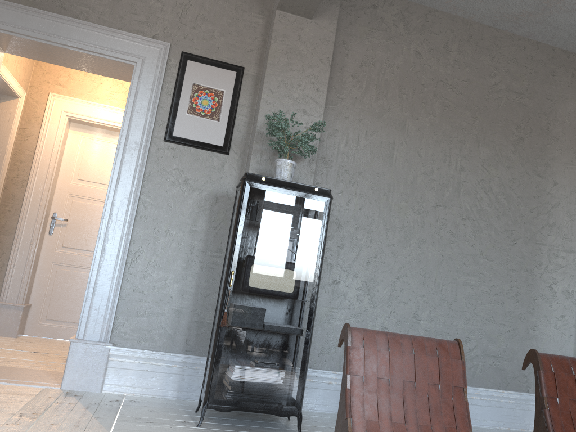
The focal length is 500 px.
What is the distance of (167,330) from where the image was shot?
3.34 m

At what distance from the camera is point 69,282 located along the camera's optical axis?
5011mm

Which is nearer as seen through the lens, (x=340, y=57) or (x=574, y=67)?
(x=340, y=57)

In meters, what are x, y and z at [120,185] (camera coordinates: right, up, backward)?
(-1.27, 0.20, -3.35)

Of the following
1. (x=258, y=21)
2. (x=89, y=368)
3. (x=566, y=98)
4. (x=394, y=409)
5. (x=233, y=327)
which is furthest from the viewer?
(x=566, y=98)

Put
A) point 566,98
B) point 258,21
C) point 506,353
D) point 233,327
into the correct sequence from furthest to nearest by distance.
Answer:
point 566,98
point 506,353
point 258,21
point 233,327

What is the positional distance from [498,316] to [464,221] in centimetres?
82

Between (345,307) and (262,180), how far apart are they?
1.25 metres

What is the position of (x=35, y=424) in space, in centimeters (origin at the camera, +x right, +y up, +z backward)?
(-131, -100, -238)

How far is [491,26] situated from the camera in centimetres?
431

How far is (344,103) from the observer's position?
387cm

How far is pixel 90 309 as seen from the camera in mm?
3211

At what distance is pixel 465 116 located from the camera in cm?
414

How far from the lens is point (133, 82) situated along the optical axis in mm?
3450

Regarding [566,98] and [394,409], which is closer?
[394,409]

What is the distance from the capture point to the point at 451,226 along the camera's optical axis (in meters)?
4.00

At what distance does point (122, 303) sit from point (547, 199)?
3.49 meters

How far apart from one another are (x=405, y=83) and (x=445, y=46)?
52cm

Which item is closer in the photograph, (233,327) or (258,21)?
(233,327)

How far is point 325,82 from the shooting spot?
3628 millimetres

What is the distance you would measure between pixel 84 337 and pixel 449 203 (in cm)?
283

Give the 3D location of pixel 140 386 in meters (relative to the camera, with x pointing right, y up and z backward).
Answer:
(-1.10, -1.11, -3.25)

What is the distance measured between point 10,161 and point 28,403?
2973mm
